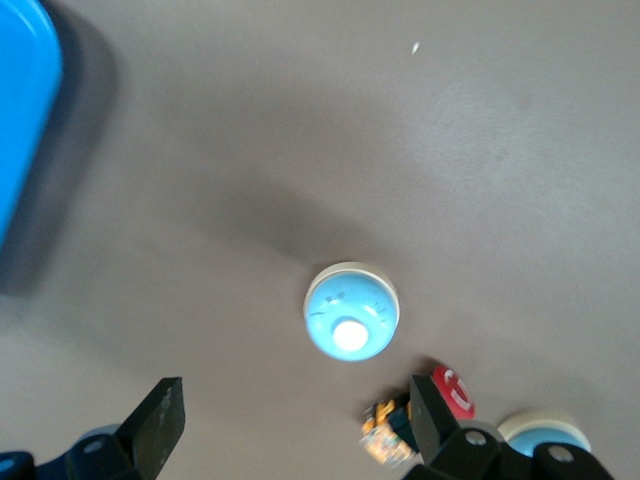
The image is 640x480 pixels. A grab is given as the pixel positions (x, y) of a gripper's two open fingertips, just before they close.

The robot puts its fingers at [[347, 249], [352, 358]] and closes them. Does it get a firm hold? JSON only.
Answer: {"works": true}

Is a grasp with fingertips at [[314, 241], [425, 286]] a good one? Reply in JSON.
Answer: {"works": false, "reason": "slips"}

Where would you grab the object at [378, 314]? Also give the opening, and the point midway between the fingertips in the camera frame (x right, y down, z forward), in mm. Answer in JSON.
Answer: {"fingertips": [[294, 300], [413, 312]], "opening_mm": 80, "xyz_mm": [21, 44, 260]}

